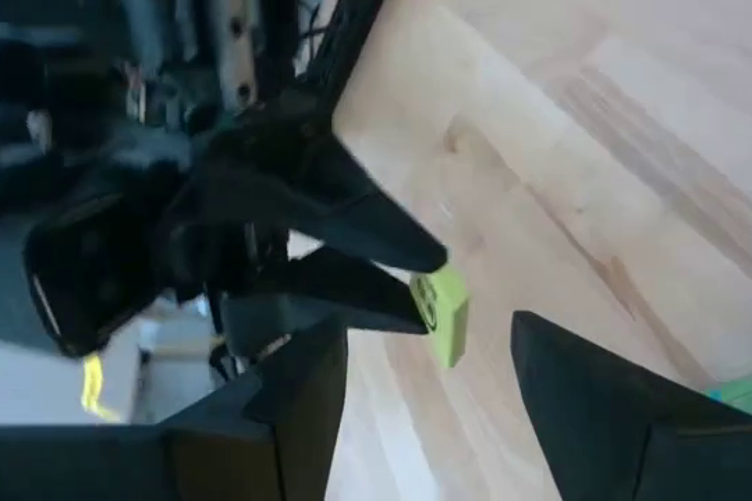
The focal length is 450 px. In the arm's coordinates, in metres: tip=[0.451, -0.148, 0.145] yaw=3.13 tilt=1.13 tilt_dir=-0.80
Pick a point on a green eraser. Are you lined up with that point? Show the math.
Green eraser: at (437, 287)
Spot straight below the gripper: (705, 367)
Offset right in the image: about -0.007 m
Offset up in the image: about 0.015 m
Image right, in the arm's axes = (cos(yaw), sin(yaw)) = (cos(3.13), sin(3.13)) = (-1.000, 0.012)
Image up, in the arm's axes = (-sin(yaw), cos(yaw)) = (-0.012, -1.000)
Move = offset right * image right + offset up * image up = -0.007 * (-1.000, 0.012) + 0.015 * (-0.012, -1.000) = (0.007, -0.015) m
Goal = tip + move = (0.451, -0.148) + (0.007, -0.015) = (0.458, -0.163) m
Distance to move = sqrt(0.007^2 + (-0.015)^2) = 0.017 m
Lined up (within 0.02 m)? 0.017 < 0.02, so yes
